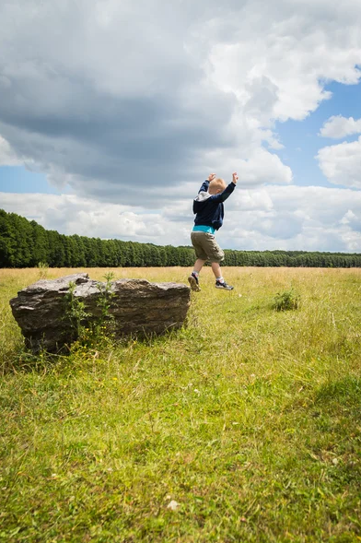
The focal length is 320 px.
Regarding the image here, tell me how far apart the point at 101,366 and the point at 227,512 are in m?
3.13

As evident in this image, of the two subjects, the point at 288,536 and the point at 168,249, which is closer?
the point at 288,536

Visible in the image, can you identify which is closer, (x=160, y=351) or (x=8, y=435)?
(x=8, y=435)

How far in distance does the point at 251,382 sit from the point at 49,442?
243 centimetres

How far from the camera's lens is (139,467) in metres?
2.71

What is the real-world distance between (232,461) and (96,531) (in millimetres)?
1201

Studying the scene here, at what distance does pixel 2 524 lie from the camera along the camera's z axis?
2.22 meters

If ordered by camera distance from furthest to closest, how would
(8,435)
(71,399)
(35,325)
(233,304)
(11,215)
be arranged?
(11,215) → (233,304) → (35,325) → (71,399) → (8,435)

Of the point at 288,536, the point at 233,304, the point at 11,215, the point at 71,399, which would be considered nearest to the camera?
the point at 288,536

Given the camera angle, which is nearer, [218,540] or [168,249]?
[218,540]

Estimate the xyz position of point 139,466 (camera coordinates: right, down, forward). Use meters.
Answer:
(-0.35, 1.68, 2.75)

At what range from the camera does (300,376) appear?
407 cm

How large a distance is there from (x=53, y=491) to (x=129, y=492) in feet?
1.97

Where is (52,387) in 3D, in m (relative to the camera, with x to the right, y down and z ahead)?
(-1.80, 1.64, 4.49)

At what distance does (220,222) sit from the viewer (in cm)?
872

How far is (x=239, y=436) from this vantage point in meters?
3.11

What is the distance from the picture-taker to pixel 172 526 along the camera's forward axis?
2.16 metres

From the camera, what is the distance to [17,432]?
3.37m

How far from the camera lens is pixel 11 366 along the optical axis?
16.6ft

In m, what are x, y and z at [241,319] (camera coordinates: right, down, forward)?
(1.36, 1.07, 7.12)

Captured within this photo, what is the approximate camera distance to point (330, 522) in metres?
2.09

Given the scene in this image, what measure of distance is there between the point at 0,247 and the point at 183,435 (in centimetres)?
4140

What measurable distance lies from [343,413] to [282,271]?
13.1 metres
